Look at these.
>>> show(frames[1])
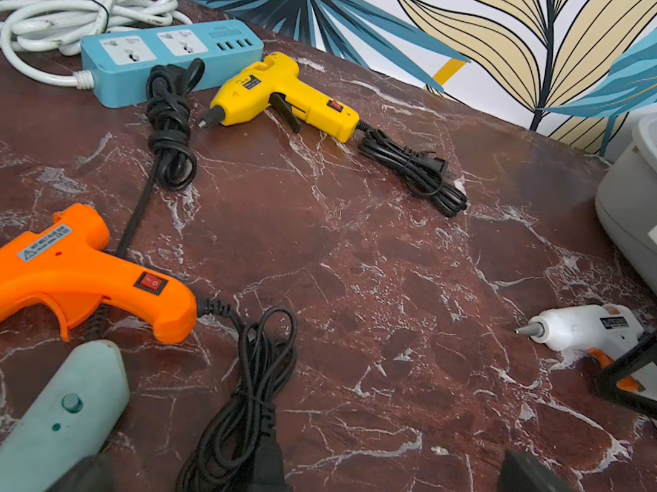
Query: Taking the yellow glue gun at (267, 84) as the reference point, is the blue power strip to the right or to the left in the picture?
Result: left
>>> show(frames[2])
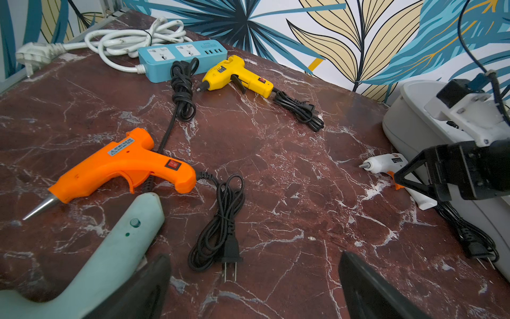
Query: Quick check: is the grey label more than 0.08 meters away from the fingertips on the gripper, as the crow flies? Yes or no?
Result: Yes
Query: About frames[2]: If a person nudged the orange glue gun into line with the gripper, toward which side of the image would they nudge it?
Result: right
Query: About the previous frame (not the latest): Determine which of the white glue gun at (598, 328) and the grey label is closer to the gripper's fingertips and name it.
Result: grey label
